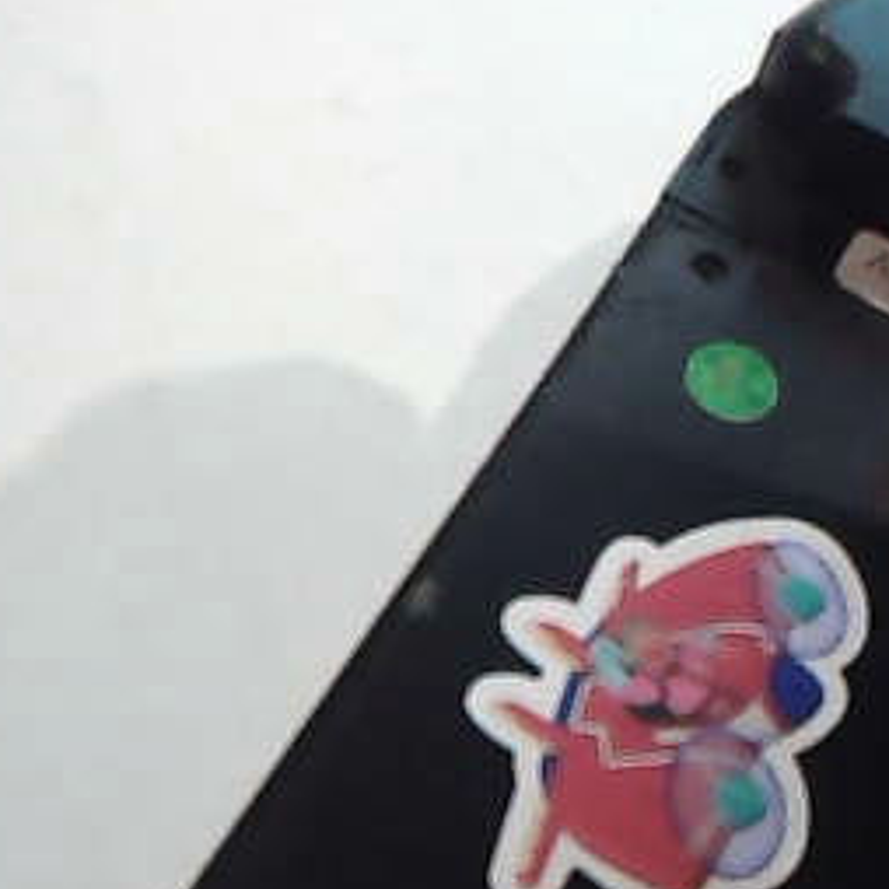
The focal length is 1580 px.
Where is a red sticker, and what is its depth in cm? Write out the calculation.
Position in the image: (670, 712)
Edges: (504, 747), (844, 700)
Size in pixels = √((844 − 504)² + (747 − 700)²) = 343 px
True size ≈ 3.3 cm
Distance = focal length × true size ÷ size in pixels = 1580 × 3.3 ÷ 343 = 15.2 cm
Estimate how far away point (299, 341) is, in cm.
18.8
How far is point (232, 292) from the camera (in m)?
0.189
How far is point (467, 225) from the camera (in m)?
0.202
